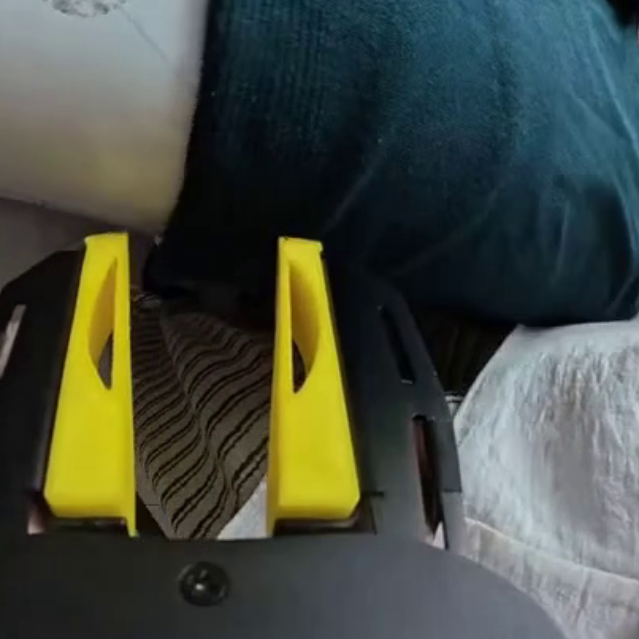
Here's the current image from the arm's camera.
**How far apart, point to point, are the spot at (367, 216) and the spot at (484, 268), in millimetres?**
around 92 millimetres

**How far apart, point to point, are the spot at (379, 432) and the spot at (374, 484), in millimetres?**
around 10 millimetres

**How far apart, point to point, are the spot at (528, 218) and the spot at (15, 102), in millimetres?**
around 243 millimetres

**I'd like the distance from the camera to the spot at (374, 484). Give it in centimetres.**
around 7.4 centimetres

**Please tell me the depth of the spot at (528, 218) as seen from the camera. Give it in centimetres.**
around 23.0 centimetres

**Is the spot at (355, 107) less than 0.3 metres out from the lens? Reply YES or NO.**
YES

